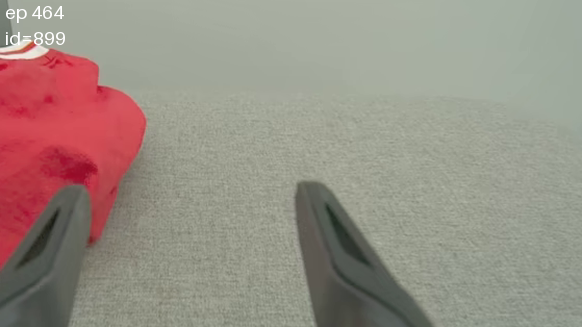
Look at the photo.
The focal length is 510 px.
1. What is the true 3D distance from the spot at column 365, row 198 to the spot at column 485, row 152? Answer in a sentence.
I'd say 4.9in.
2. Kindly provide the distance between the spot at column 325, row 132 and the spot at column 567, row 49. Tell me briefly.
Roughly 25.2in in a straight line.
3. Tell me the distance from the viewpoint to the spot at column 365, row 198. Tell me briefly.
12.7in.
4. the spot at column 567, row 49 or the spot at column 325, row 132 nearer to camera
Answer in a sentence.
The spot at column 325, row 132 is nearer the lens.
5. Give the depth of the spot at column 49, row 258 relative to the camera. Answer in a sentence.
It's about 3.2in away.
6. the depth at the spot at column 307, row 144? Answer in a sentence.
It's about 14.5in away.
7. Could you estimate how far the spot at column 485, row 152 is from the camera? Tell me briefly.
15.9in.
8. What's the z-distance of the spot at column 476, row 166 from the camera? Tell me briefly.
Depth: 15.0in.
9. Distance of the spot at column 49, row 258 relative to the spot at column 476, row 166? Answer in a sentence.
That's roughly 13.4in.
